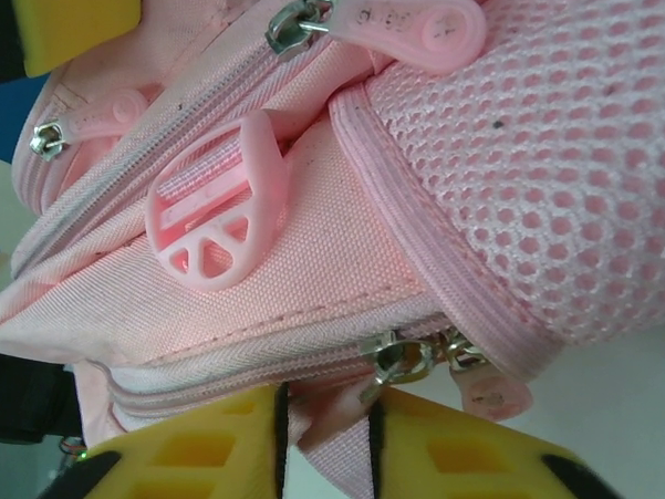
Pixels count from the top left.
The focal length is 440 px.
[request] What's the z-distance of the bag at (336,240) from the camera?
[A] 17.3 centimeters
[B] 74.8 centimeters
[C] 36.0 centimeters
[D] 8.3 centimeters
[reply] [D]
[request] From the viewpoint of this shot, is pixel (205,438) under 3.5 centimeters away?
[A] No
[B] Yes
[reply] [A]
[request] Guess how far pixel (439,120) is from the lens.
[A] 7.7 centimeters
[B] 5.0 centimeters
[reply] [A]
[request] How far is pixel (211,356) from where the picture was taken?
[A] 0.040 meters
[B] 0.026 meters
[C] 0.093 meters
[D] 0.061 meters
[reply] [C]
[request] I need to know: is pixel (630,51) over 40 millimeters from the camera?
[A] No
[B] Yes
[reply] [B]
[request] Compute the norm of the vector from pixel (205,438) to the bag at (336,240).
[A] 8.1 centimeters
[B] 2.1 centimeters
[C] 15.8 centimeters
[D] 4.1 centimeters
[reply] [D]
